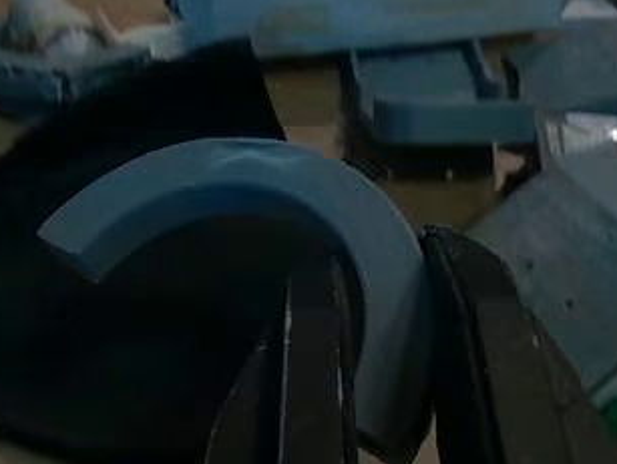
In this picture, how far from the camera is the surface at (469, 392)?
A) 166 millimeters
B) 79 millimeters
B) 79 millimeters
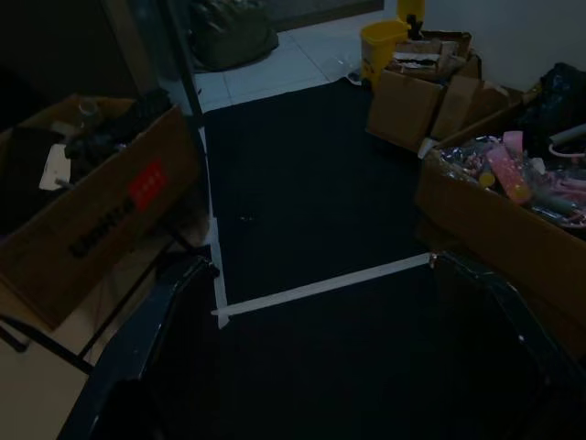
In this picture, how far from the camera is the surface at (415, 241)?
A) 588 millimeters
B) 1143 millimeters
B) 1143 millimeters
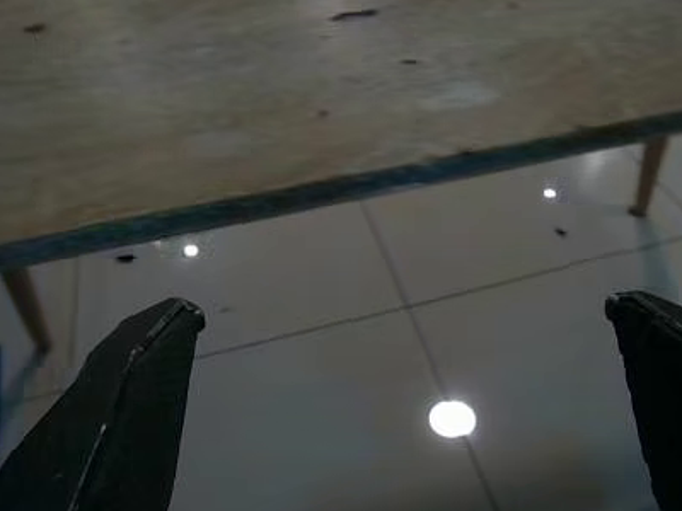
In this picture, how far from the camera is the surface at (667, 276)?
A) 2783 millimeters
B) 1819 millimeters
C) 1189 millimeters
C) 1189 millimeters
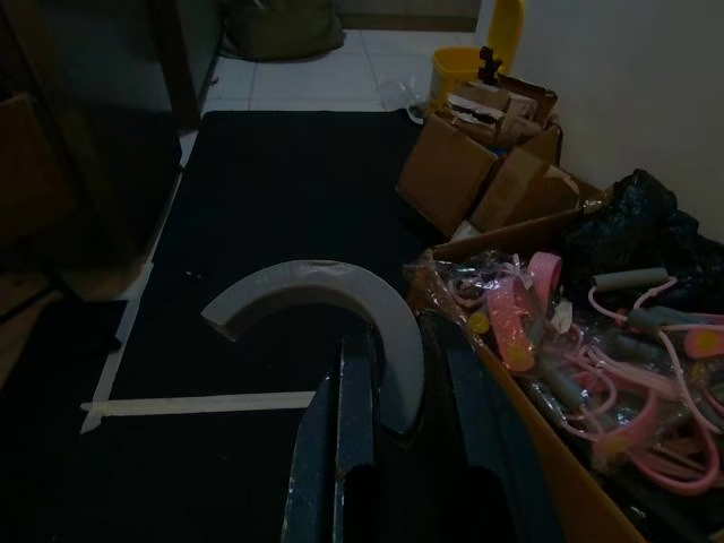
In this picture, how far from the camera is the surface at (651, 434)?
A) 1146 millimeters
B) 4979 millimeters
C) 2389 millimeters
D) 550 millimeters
D) 550 millimeters
